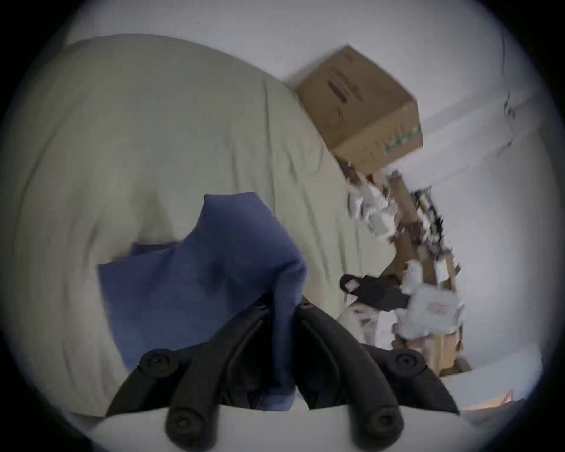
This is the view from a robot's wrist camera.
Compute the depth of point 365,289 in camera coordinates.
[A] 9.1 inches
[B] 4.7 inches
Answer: [A]
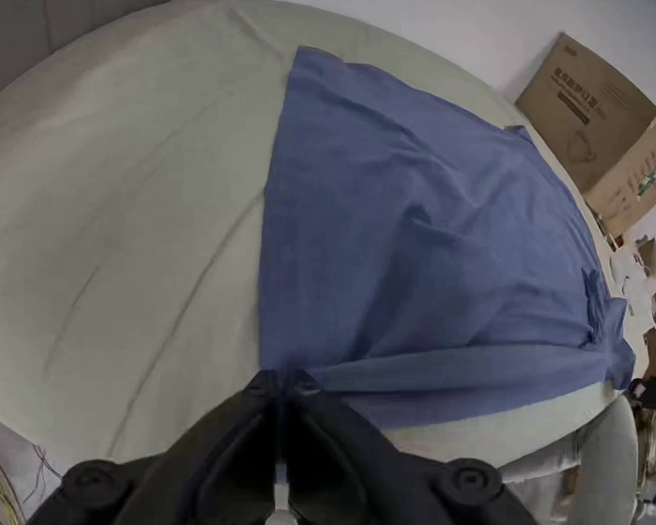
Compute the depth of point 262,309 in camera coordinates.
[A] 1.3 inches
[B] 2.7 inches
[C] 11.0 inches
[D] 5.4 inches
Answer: [D]
